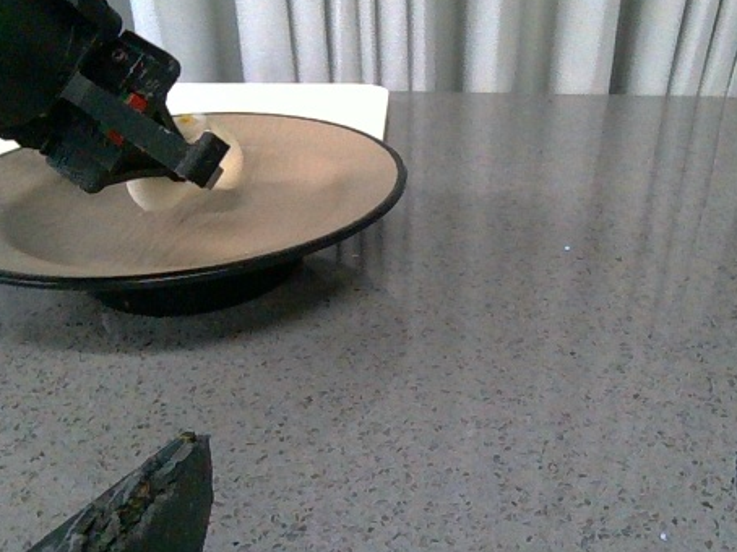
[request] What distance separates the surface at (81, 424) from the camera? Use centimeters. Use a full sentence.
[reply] The surface at (81, 424) is at a depth of 23.5 centimeters.
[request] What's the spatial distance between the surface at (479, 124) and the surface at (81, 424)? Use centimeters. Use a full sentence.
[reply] The distance separating the surface at (479, 124) and the surface at (81, 424) is roughly 45.5 centimeters.
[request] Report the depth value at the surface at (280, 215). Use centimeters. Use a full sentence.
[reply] The camera sees the surface at (280, 215) at a depth of 35.6 centimeters.
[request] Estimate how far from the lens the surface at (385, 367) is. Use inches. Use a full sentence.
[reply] From the lens, the surface at (385, 367) is about 10.3 inches away.
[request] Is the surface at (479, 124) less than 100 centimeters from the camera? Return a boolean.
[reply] true
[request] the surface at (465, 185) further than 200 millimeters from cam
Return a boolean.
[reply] true
